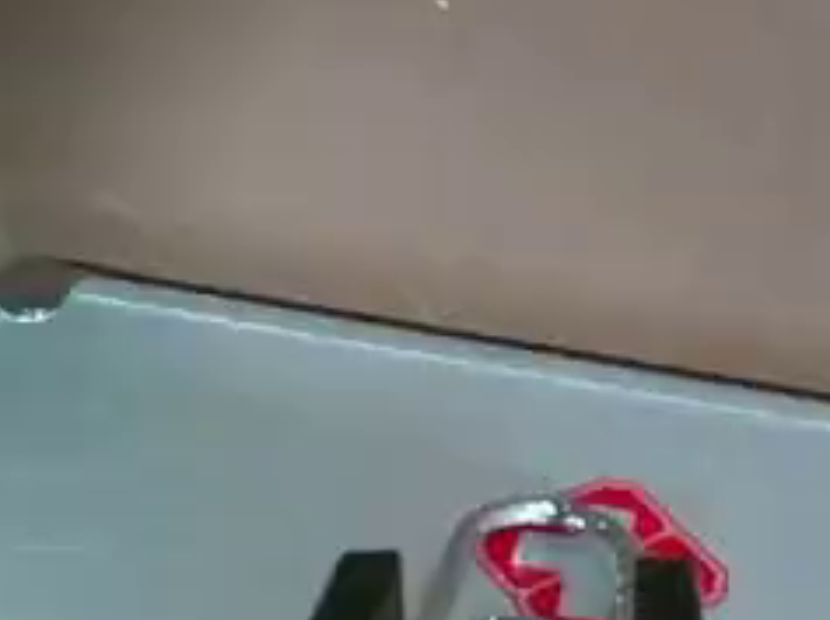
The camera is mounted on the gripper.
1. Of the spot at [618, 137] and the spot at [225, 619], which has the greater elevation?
The spot at [225, 619] is higher.
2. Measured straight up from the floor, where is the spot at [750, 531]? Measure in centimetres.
Its height is 4.1 cm.
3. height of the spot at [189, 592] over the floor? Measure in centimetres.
It's 7.5 cm up.
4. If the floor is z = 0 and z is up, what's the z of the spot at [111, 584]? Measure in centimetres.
Its height is 7.6 cm.
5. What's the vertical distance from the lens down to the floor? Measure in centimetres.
The camera is at 19.9 cm.
